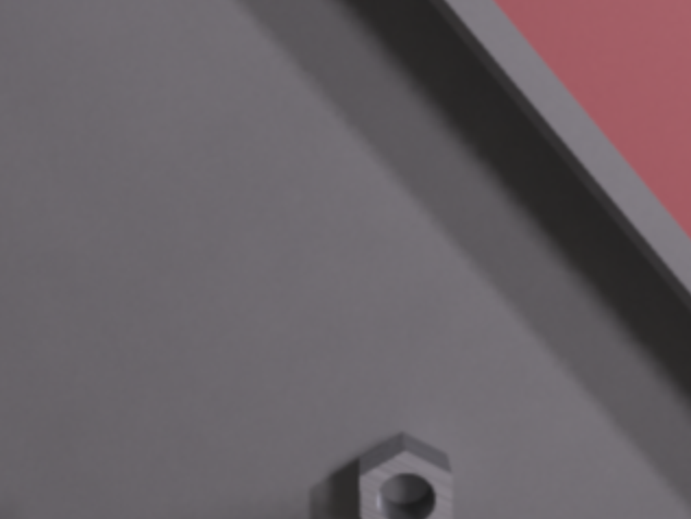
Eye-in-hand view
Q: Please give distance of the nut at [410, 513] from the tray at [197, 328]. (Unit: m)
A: approximately 0.051 metres
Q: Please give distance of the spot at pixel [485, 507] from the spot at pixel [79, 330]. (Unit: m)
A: approximately 0.080 metres
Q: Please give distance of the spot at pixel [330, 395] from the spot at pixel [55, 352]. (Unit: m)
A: approximately 0.049 metres
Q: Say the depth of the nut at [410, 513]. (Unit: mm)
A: approximately 165 millimetres
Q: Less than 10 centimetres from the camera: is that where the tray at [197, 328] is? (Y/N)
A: N
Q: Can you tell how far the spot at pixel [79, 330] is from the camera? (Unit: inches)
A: approximately 6.4 inches
